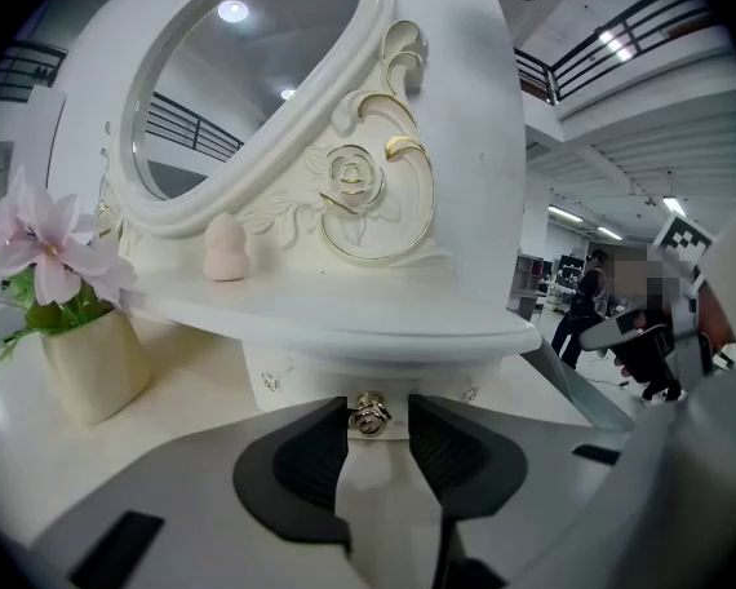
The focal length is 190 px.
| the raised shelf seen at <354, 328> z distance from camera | 8.2cm. |
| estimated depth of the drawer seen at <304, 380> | 10.3cm. |
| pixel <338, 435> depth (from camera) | 8.2cm. |
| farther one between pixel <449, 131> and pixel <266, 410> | Pixel <449, 131>. |
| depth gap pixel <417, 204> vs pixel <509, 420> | 12.6cm. |
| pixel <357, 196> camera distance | 16.8cm. |
